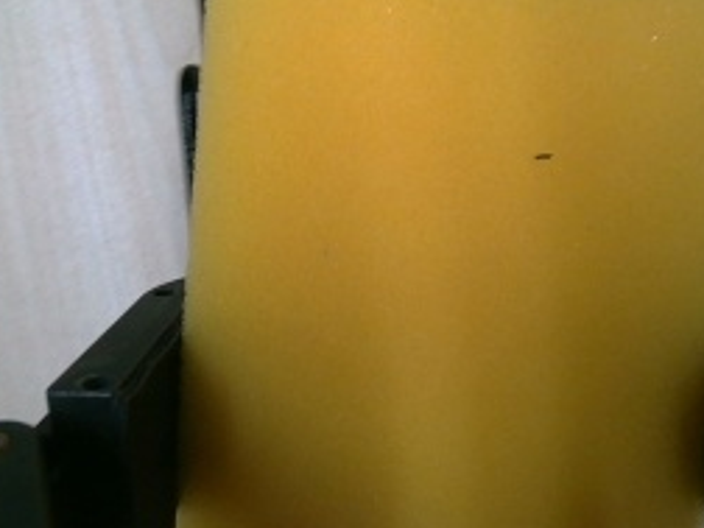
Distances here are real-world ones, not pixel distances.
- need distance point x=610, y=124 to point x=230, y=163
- It's about 39 millimeters.
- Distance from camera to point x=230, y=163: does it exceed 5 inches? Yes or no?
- no
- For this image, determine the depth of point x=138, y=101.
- Looks like 166 millimeters.
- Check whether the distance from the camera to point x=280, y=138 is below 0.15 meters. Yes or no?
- yes
